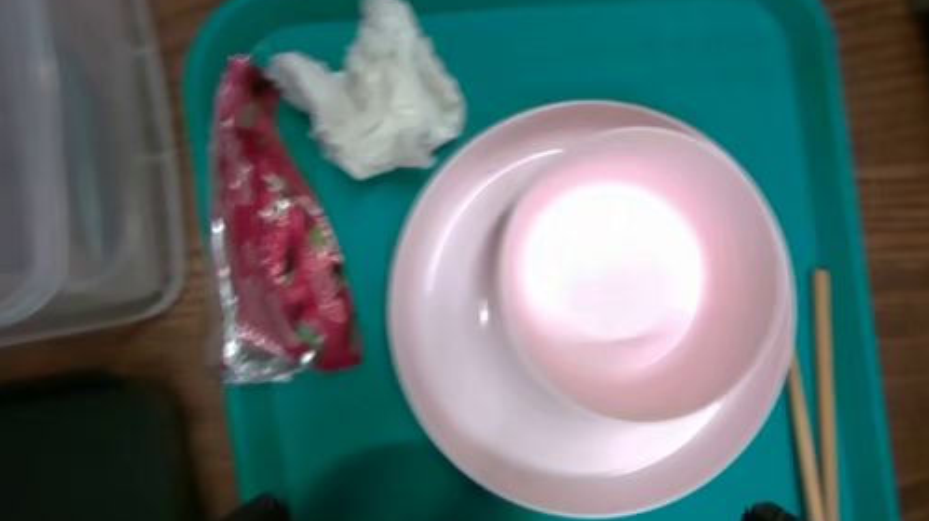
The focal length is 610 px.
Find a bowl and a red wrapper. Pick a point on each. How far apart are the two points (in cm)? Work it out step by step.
Bowl: pixel (643, 276), depth: about 28.8 cm
Red wrapper: pixel (276, 248), depth: about 25.0 cm
Difference across the image: about 16.0 cm
Depth difference = 28.8 - 25.0 = 3.8 cm
Distance = sqrt(difference across the image^2 + depth difference^2) = sqrt(16.0^2 + 3.8^2) = 16.4 cm
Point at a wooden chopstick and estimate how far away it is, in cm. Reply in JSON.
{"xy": [821, 281], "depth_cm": 30.3}
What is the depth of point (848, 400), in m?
0.306
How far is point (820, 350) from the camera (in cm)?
30.5
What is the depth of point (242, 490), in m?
0.255
